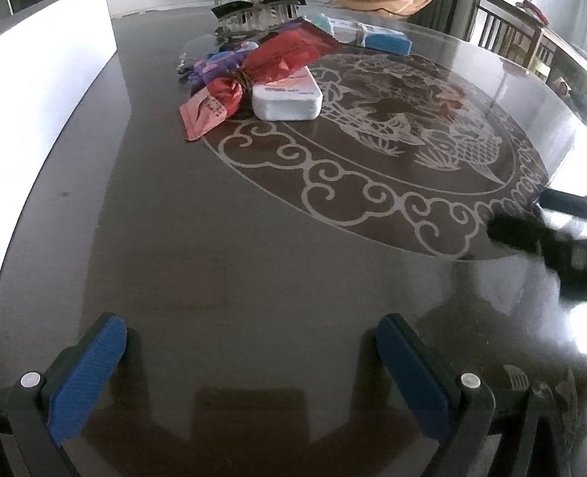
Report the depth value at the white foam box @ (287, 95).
Estimated at 17.6 cm.
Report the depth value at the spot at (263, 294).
Estimated at 12.2 cm.
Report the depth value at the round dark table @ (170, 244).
Estimated at 12.9 cm.
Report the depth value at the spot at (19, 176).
Estimated at 12.1 cm.
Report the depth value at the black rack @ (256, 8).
Estimated at 21.0 cm.
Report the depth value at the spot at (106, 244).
Estimated at 12.4 cm.
